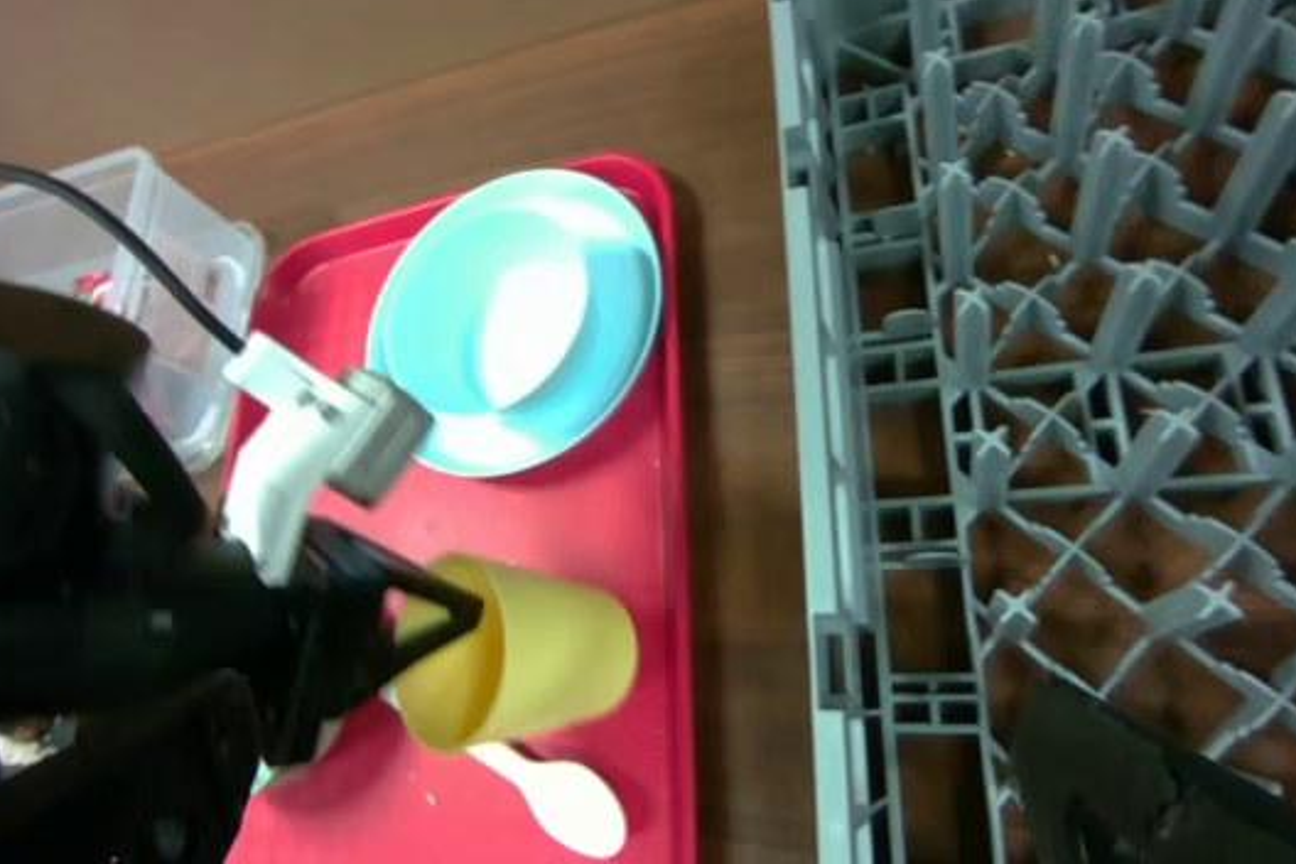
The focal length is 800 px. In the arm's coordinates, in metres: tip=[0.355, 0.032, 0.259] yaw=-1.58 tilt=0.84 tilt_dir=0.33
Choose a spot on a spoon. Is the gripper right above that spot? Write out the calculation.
Spoon: pixel (570, 798)
Spot straight below the gripper: (829, 714)
Offset right in the picture ≈ -0.130 m
Offset up in the picture ≈ -0.036 m
Picture right, in the arm's axes = (cos(yaw), sin(yaw)) = (cos(-1.58), sin(-1.58)) = (-0.009, -1.000)
Picture up, in the arm's axes = (-sin(yaw), cos(yaw)) = (1.000, -0.009)
Move = offset right * picture right + offset up * picture up = -0.130 * (-0.009, -1.000) + (-0.036) * (1.000, -0.009) = (-0.035, 0.130) m
New position = tip + move = (0.355, 0.032) + (-0.035, 0.130) = (0.320, 0.162) m
Length of the move = sqrt((-0.035)^2 + 0.130^2) = 0.135 m
Lined up (within 0.02 m)? 0.135 >= 0.02, so no
